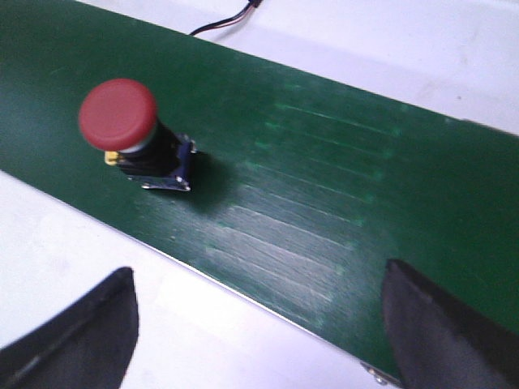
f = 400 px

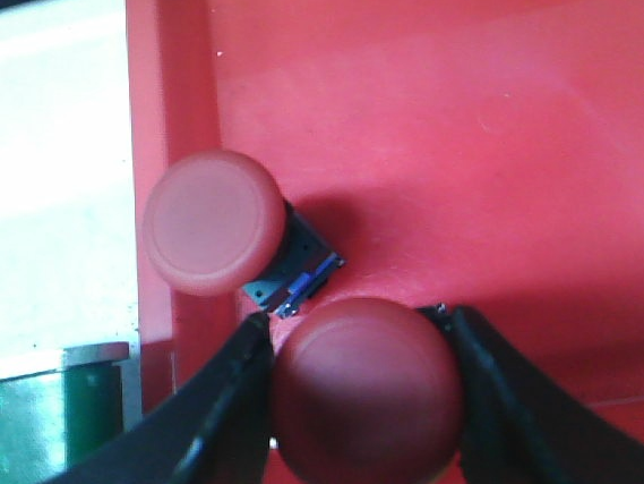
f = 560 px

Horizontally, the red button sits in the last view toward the left.
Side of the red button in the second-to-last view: left.
